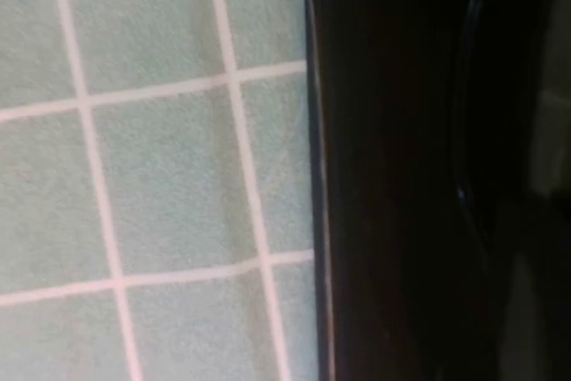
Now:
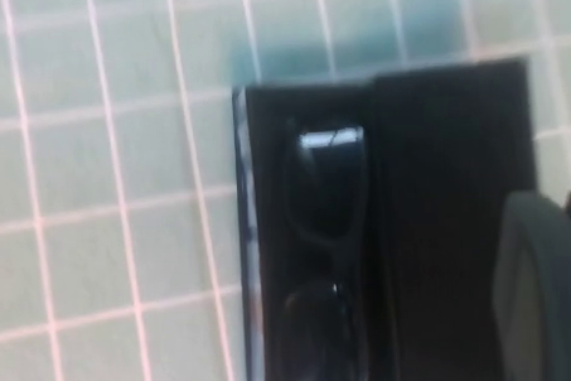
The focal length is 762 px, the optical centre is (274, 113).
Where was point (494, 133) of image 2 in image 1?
out of view
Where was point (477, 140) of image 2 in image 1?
out of view
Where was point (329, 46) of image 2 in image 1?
out of view
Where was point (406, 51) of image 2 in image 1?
out of view
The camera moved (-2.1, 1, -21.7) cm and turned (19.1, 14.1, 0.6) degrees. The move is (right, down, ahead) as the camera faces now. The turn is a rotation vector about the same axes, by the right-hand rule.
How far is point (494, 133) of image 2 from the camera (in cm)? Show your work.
Same point in image 1: out of view, so can't triangulate
Depth by eye ~ 36.6 cm
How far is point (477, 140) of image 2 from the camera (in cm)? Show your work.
Same point in image 1: out of view, so can't triangulate
Depth by eye ~ 36.7 cm
